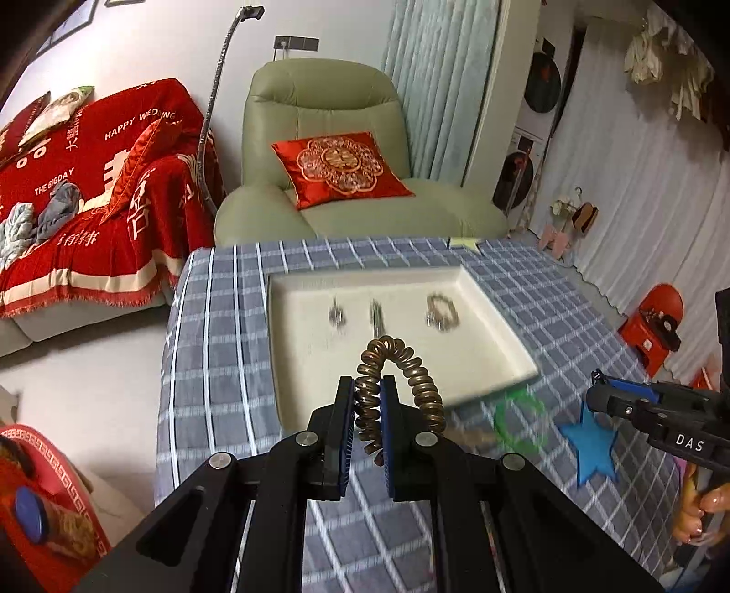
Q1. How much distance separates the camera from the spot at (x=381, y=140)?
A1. 1.116 m

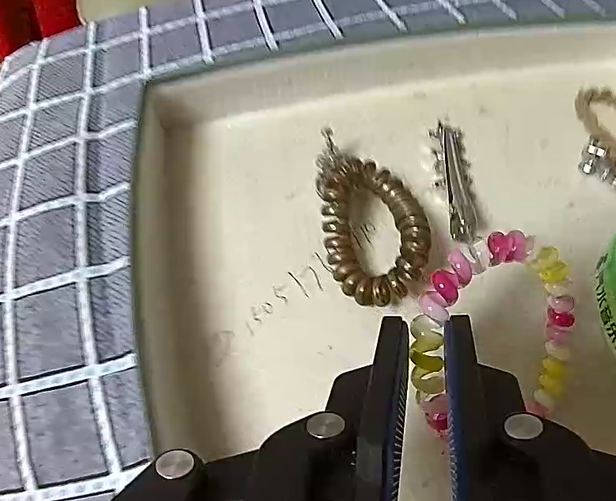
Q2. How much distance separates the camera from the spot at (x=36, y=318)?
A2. 0.186 m

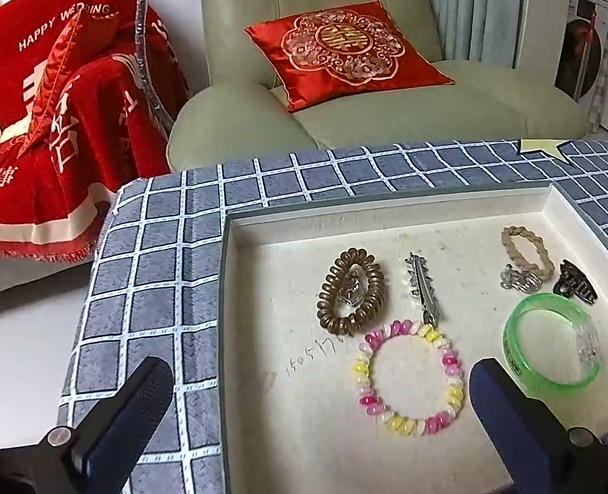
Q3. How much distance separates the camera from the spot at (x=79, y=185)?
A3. 0.656 m

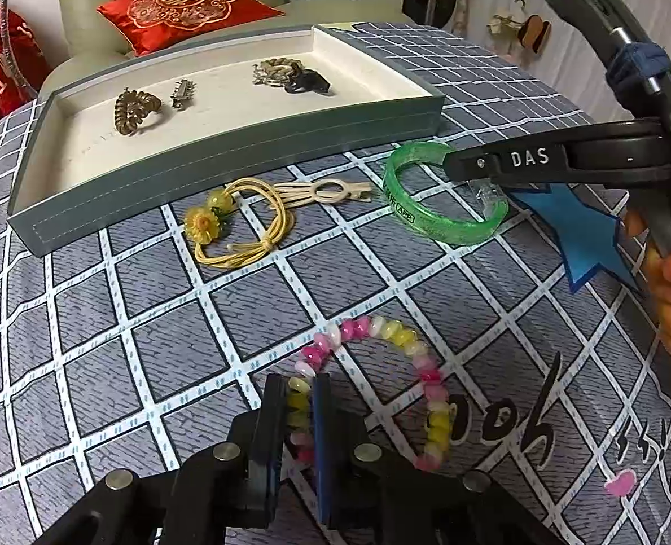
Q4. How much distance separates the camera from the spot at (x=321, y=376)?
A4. 0.115 m

